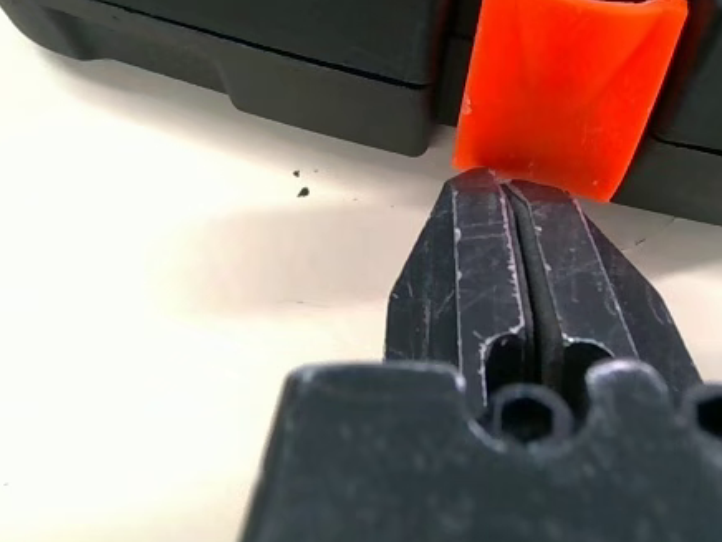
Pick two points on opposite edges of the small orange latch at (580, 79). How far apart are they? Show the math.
Real size: about 2.7 cm
Endpoints: (471, 55), (658, 97)
Size in the image = sqrt((658 - 471)^2 + (97 - 55)^2) = 192 px
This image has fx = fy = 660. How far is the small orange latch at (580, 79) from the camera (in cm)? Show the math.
Depth = focal length * real size / size in the image = 660 * 2.7 / 192 = 9.3 cm
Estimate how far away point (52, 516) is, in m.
0.091
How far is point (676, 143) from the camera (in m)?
0.101
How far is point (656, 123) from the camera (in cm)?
9.9
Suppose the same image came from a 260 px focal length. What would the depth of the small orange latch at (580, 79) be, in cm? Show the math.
Depth = focal length * real size / size in the image = 260 * 2.7 / 192 = 3.7 cm
